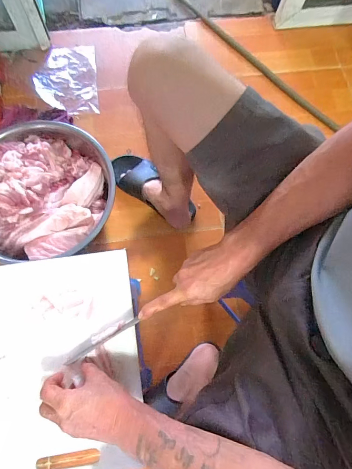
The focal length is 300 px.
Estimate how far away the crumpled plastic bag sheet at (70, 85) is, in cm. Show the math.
Edges: (72, 47), (71, 115)
Real span ~ 21.2 cm
Span in the image = sqrt((72 - 71)**2 + (115 - 47)**2) = 68 px
Depth = focal length * real span / span in the image = 300 * 21.2 / 68 = 93.5 cm
